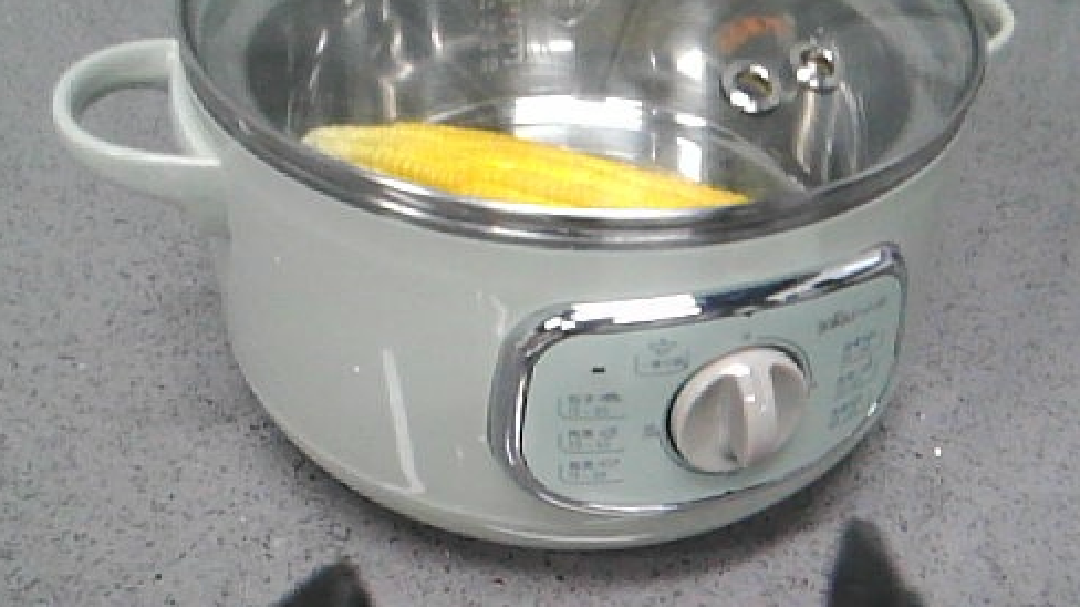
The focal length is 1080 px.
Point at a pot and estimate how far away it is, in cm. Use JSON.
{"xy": [523, 373], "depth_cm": 27.1}
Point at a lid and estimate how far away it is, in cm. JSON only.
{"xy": [676, 74], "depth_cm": 42.9}
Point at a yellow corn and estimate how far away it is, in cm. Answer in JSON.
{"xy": [487, 165], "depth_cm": 34.5}
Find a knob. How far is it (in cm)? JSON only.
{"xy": [735, 417], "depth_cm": 27.7}
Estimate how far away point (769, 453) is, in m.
0.292
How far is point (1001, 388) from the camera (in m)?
0.423
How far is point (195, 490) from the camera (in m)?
0.363
